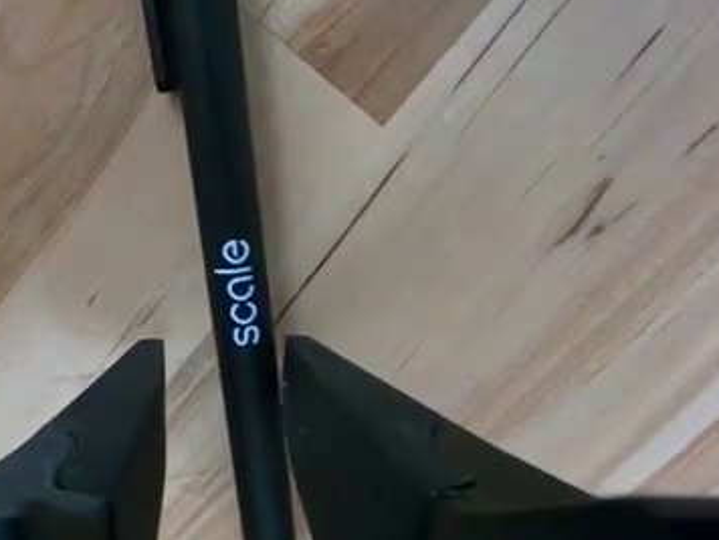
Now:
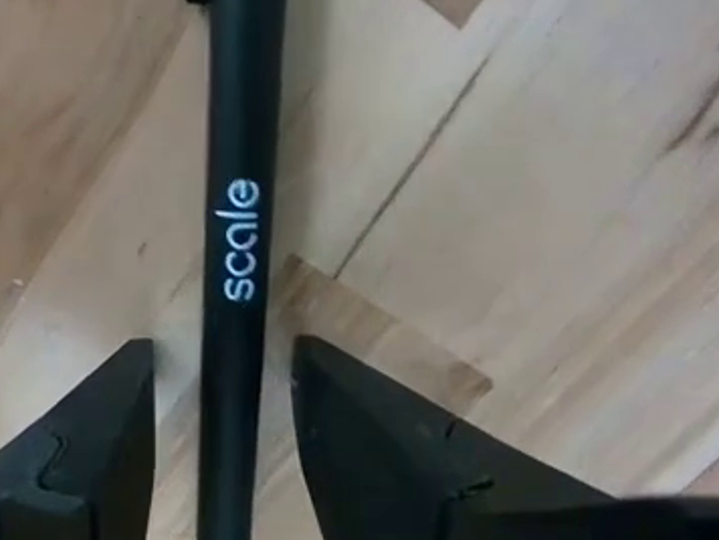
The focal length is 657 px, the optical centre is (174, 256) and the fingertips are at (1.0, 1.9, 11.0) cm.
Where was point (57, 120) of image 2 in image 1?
[22, 179]
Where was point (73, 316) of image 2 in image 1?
[24, 357]
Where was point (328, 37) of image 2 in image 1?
[268, 125]
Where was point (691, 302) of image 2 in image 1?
[579, 374]
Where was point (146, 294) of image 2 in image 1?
[94, 341]
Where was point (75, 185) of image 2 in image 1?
[36, 237]
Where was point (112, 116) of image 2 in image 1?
[72, 179]
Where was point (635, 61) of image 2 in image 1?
[531, 165]
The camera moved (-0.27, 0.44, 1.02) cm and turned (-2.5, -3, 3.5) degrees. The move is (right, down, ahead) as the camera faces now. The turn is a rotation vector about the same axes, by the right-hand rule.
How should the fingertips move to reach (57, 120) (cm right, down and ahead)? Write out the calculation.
In image 1: (22, 179)
Lens distortion: small
With the camera's turn undone = (22, 179) rotated by (2.5, 3, -3.5) degrees = (52, 159)
Parallax in y = 159 - 120 = 39 px
Pixels from centre = 159 - 256 = -97 px
Depth = (focal length * move down - pixels from centre * move ahead) / parallax = (657 * 0.44 - (-97) * 1.02) / 39 = (289.08 - (-98.94)) / 39 = 388.02 / 39 = 9.9 cm
Right of the camera = (x - centre x) * depth / focal length = (57 - 174) * 9.9 / 657 = -1.8 cm
Down from the camera = (y - centre y) * depth / focal length = (120 - 256) * 9.9 / 657 = -2.0 cm
Offset = (right, down, depth) - fingertips = (-1.8, -2.0, 9.9) - (1.0, 1.9, 11.0) = (-2.8, -3.9, -1.1) cm
Would closing now pinch that exact spot? no
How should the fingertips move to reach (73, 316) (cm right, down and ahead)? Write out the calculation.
In image 1: (24, 357)
Lens distortion: small
With the camera's turn undone = (24, 357) rotated by (2.5, 3, -3.5) degrees = (66, 335)
Parallax in y = 335 - 316 = 19 px
Pixels from centre = 335 - 256 = 79 px
Depth = (focal length * move down - pixels from centre * move ahead) / parallax = (657 * 0.44 - 79 * 1.02) / 19 = (289.08 - 80.58) / 19 = 208.5 / 19 = 11.0 cm
Right of the camera = (x - centre x) * depth / focal length = (73 - 174) * 11.0 / 657 = -1.7 cm
Down from the camera = (y - centre y) * depth / focal length = (316 - 256) * 11.0 / 657 = 1.0 cm
Offset = (right, down, depth) - fingertips = (-1.7, 1.0, 11.0) - (1.0, 1.9, 11.0) = (-2.7, -0.9, 0.0) cm
Would closing now pinch that exact spot? maybe
